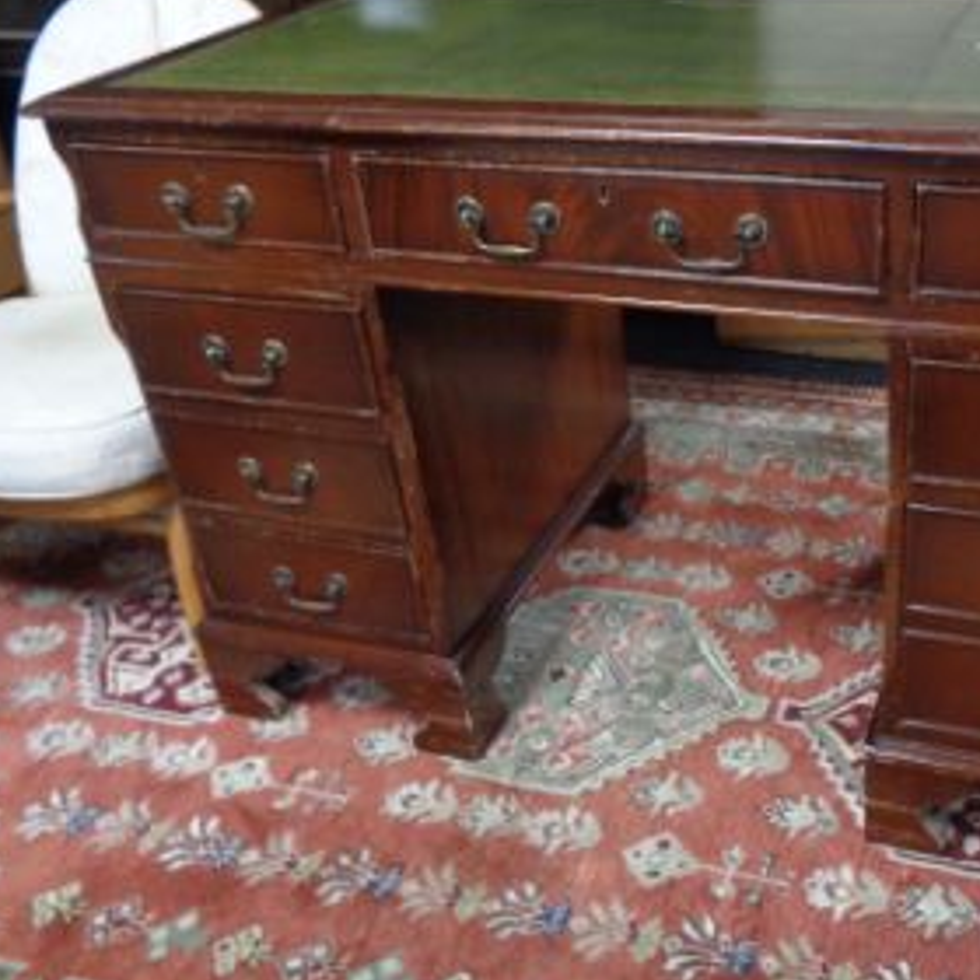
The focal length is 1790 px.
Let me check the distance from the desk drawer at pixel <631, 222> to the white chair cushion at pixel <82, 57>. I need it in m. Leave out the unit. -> 1.049
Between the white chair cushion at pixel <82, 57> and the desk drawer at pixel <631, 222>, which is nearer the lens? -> desk drawer
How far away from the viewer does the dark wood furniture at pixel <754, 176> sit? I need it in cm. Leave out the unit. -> 152.5
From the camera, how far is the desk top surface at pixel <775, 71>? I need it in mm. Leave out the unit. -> 1643
